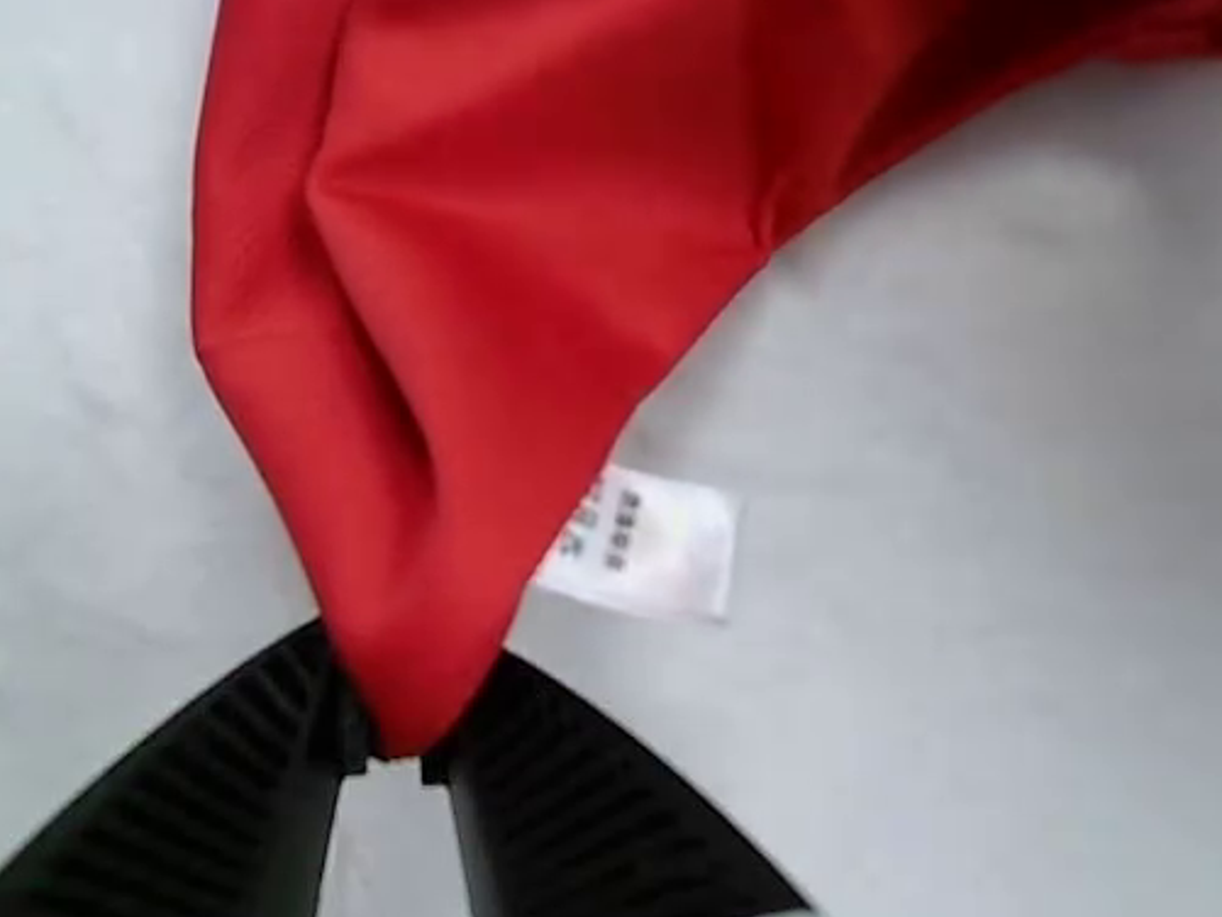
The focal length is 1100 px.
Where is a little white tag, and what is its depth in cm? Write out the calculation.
Location: (640, 542)
Endpoints: (625, 614), (657, 476)
Span in the image = sqrt((657 - 625)^2 + (614 - 476)^2) = 142 px
Actual span: about 2.0 cm
Distance = focal length * actual span / span in the image = 1100 * 2.0 / 142 = 15.5 cm
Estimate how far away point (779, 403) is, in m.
0.15
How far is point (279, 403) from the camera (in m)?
0.14
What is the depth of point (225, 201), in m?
0.15
